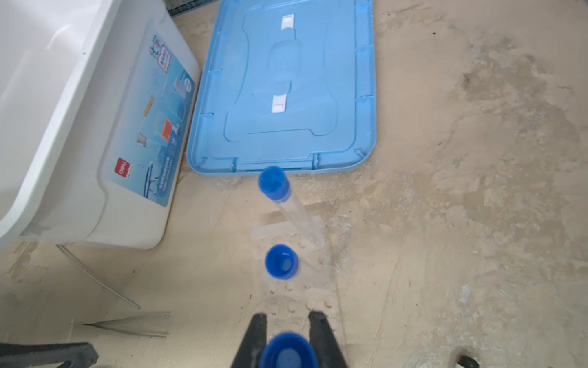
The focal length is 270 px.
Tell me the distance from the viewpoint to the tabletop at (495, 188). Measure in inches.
It's roughly 10.7 in from the lens.
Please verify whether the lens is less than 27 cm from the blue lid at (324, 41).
no
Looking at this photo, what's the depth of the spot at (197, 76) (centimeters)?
Around 41.6 cm.
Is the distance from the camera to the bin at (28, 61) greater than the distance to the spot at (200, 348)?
yes
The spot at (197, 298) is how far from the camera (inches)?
I'd estimate 12.3 in.
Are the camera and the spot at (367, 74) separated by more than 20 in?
no
